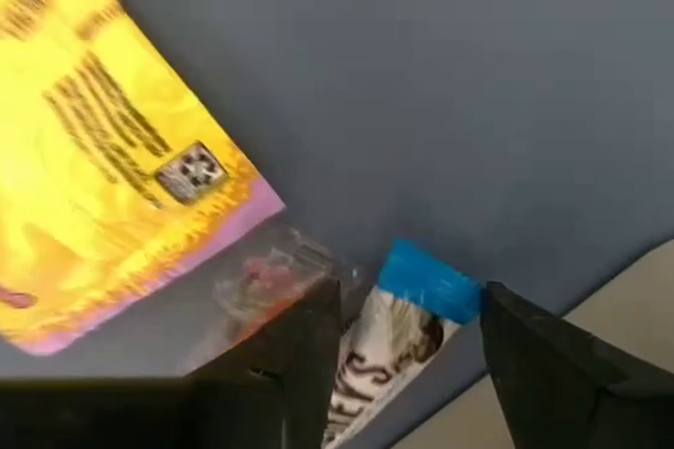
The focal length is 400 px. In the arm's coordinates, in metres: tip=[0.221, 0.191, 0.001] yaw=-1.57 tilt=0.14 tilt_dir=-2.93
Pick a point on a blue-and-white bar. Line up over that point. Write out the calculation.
Blue-and-white bar: pixel (393, 337)
Spot straight below the gripper: (416, 295)
Offset right in the image: about -0.007 m
Offset up in the image: about -0.004 m
Image right, in the arm's axes = (cos(yaw), sin(yaw)) = (cos(-1.57), sin(-1.57)) = (0.001, -1.000)
Image up, in the arm's axes = (-sin(yaw), cos(yaw)) = (1.000, 0.001)
Move = offset right * image right + offset up * image up = -0.007 * (0.001, -1.000) + (-0.004) * (1.000, 0.001) = (-0.004, 0.007) m
Goal = tip + move = (0.221, 0.191) + (-0.004, 0.007) = (0.217, 0.198) m
Length of the move = sqrt((-0.004)^2 + 0.007^2) = 0.008 m
Already lined up (within 0.02 m)? 0.008 < 0.02, so yes
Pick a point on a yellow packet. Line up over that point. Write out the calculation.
Yellow packet: pixel (100, 162)
Spot straight below the gripper: (416, 295)
Offset right in the image: about -0.067 m
Offset up in the image: about 0.041 m
Image right, in the arm's axes = (cos(yaw), sin(yaw)) = (cos(-1.57), sin(-1.57)) = (0.001, -1.000)
Image up, in the arm's axes = (-sin(yaw), cos(yaw)) = (1.000, 0.001)
Move = offset right * image right + offset up * image up = -0.067 * (0.001, -1.000) + 0.041 * (1.000, 0.001) = (0.041, 0.067) m
Goal = tip + move = (0.221, 0.191) + (0.041, 0.067) = (0.262, 0.258) m
Length of the move = sqrt(0.041^2 + 0.067^2) = 0.079 m
Already lined up (within 0.02 m)? 0.079 >= 0.02, so no
